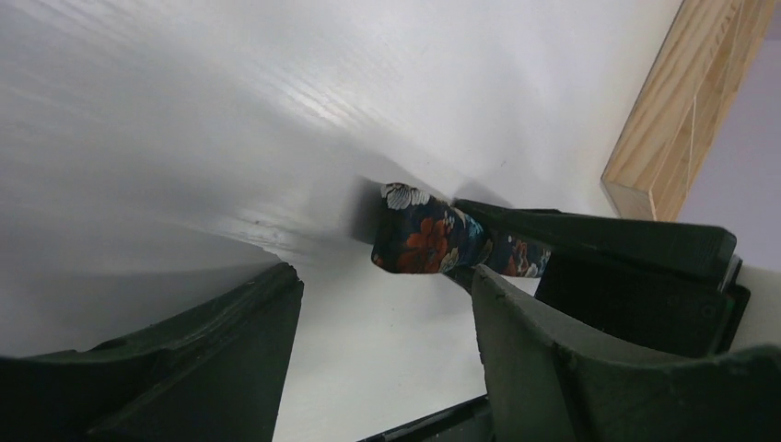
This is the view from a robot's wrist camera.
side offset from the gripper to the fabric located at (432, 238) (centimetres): 2.0 to the right
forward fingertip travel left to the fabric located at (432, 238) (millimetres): 24
